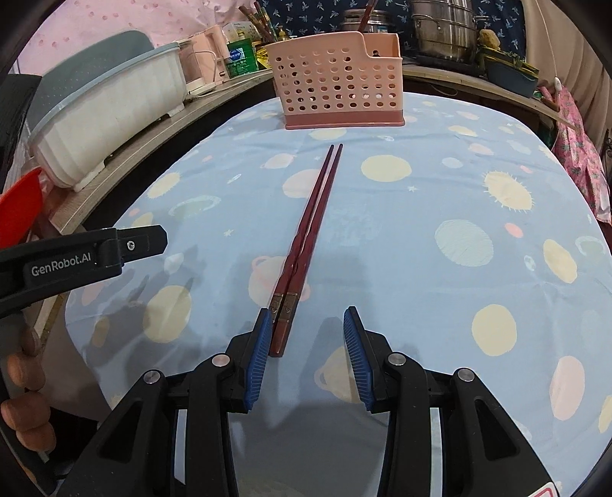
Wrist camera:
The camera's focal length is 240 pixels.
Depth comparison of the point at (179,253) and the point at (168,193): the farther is the point at (168,193).
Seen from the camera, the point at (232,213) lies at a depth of 21.7 centimeters.
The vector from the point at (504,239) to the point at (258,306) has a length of 19.3 centimeters.
